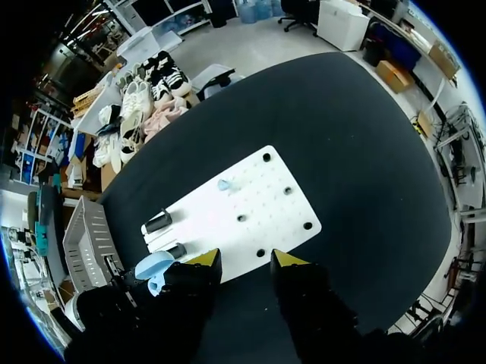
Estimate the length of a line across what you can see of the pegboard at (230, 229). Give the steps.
Physical span ≈ 16.0 cm
Edges: (203, 184), (254, 269)
Apparent span = √((254 − 203)² + (269 − 184)²) = 99 px
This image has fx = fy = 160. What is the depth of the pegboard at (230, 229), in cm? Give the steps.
Distance = focal length × physical span ÷ apparent span = 160 × 16.0 ÷ 99 = 25.9 cm
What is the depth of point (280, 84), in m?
0.28
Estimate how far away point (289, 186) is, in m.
0.24
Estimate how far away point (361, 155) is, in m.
0.23
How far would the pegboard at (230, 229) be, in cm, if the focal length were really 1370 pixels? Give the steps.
Distance = focal length × physical span ÷ apparent span = 1370 × 16.0 ÷ 99 = 221.4 cm
